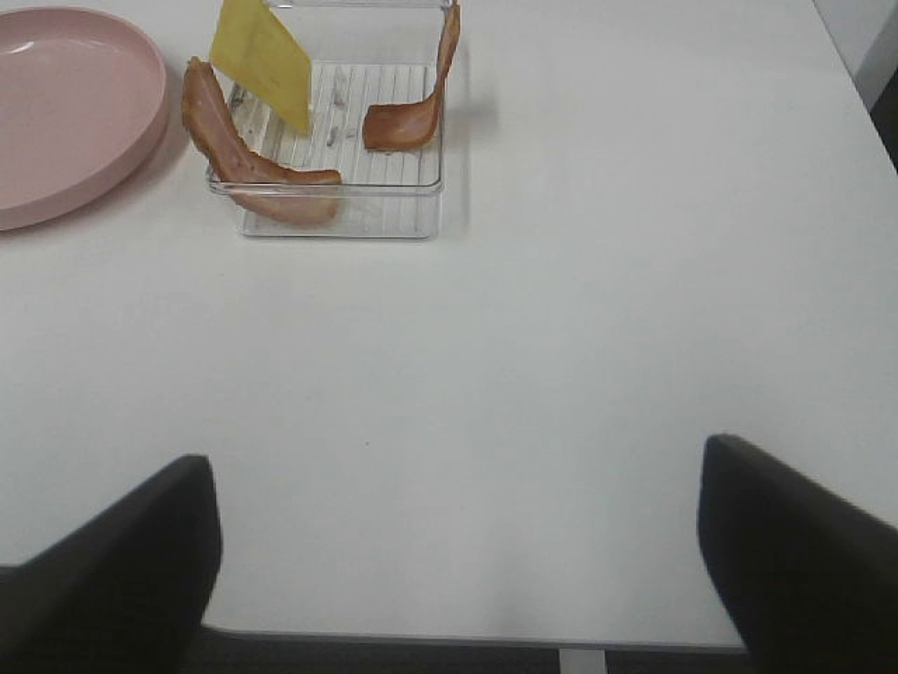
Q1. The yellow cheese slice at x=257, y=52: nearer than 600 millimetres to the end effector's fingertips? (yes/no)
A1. Yes.

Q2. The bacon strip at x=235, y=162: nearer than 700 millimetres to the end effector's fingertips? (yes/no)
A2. Yes.

